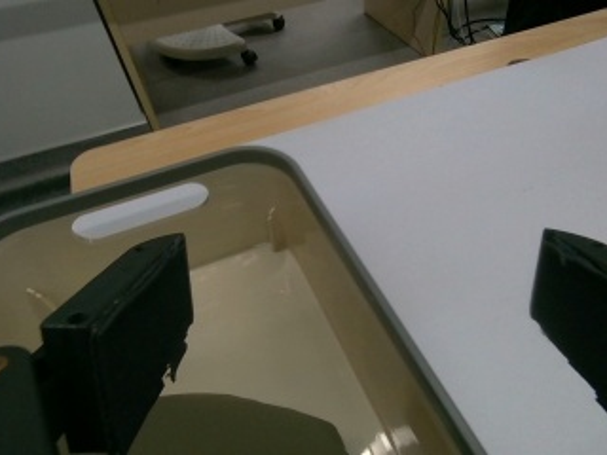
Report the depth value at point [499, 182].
About 35.1 cm from the camera.

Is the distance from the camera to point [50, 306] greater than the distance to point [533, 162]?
no

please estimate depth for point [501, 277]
Point [501, 277] sits about 28.8 cm away.

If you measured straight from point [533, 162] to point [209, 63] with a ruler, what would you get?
They're about 171.1 cm apart.

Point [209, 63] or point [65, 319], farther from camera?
I'd go with point [209, 63].

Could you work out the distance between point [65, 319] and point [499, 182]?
My estimate is 35.9 cm.

